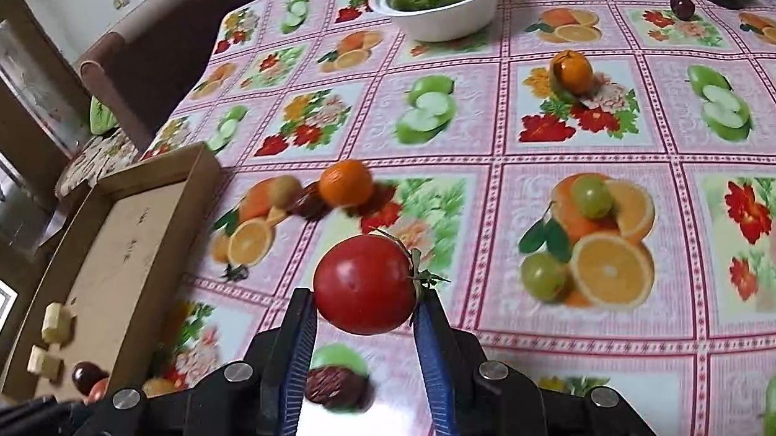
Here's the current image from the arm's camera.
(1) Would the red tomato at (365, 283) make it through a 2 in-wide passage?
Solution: Yes
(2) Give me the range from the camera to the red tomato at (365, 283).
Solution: 4 in
